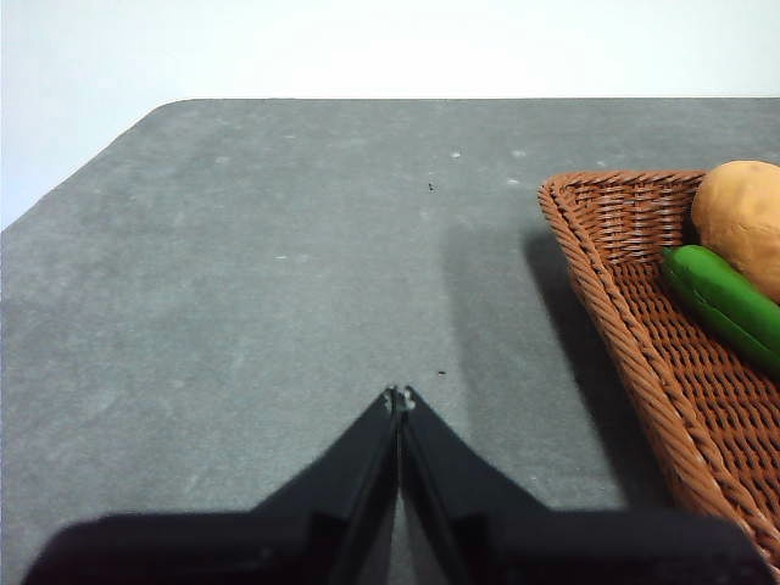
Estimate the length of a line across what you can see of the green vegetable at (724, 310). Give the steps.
Physical span ≈ 3.5 cm
Edge pixels: (706, 332), (749, 282)
Apparent span = √((749 - 706)² + (332 - 282)²) = 66 px
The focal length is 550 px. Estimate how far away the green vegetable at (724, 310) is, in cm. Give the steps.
Depth = focal length · physical span / apparent span = 550 · 3.5 / 66 = 29.2 cm
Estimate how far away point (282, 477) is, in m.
0.247
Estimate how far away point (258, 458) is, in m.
0.255
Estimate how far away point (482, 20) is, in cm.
67.7
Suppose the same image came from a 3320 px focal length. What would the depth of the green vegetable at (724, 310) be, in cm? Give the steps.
Depth = focal length · physical span / apparent span = 3320 · 3.5 / 66 = 176.1 cm
